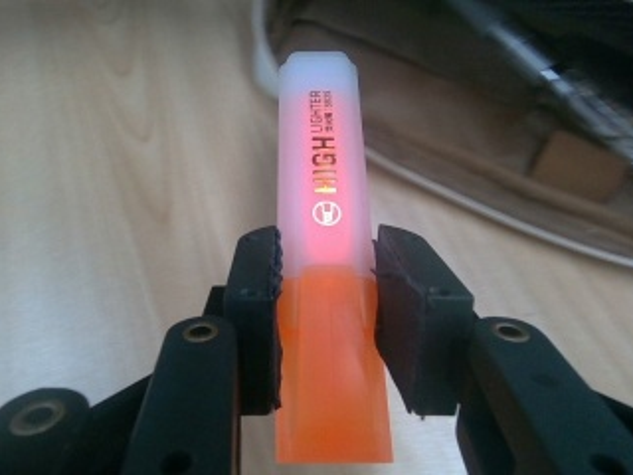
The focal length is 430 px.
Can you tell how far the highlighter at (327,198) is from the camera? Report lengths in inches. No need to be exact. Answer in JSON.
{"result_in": 4}
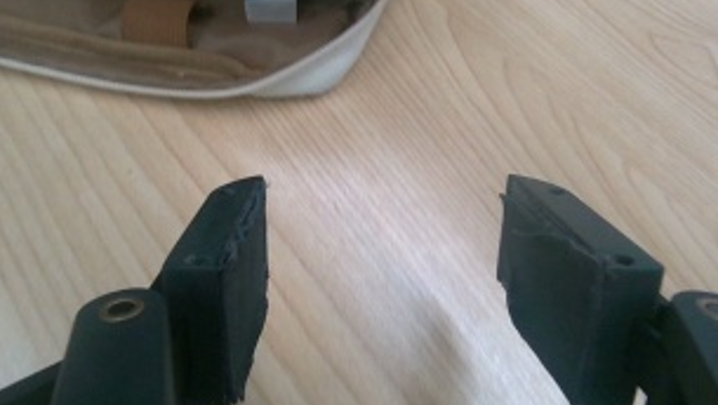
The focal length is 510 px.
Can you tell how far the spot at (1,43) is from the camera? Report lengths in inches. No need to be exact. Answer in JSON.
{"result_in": 7}
